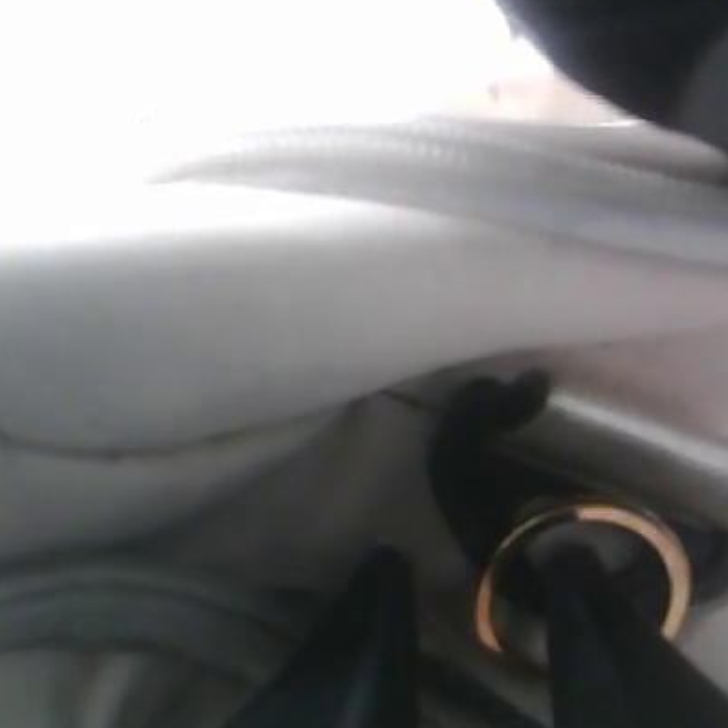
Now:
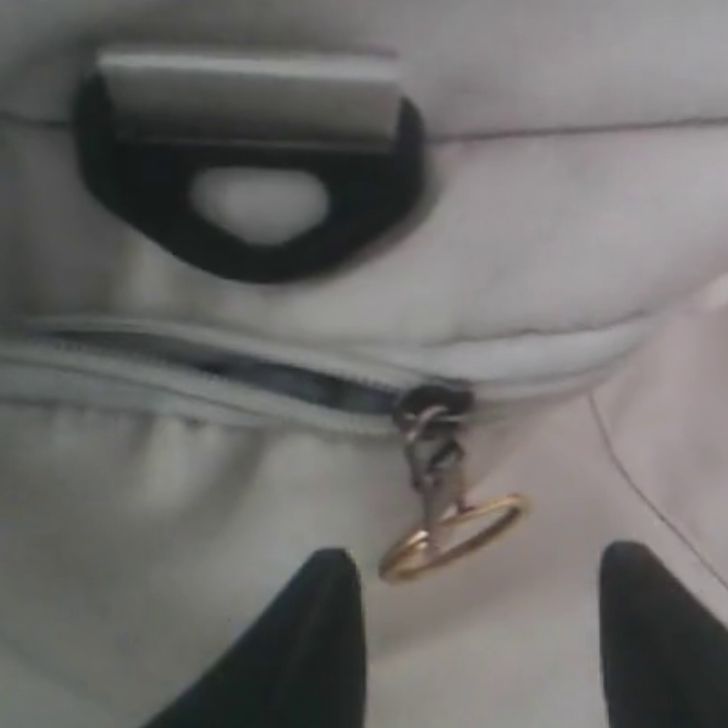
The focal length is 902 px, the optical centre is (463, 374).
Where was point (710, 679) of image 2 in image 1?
on the gripper
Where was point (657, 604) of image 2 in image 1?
on the gripper
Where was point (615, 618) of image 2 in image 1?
on the gripper
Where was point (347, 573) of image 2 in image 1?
on the gripper
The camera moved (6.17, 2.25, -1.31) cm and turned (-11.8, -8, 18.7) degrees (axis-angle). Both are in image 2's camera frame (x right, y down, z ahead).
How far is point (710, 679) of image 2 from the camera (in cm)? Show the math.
Match in image 1: it moves with the camera, so can't triangulate
Depth by eye ≈ 8.3 cm
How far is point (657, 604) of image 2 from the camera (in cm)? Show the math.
Match in image 1: it moves with the camera, so can't triangulate
Depth by eye ≈ 9.7 cm
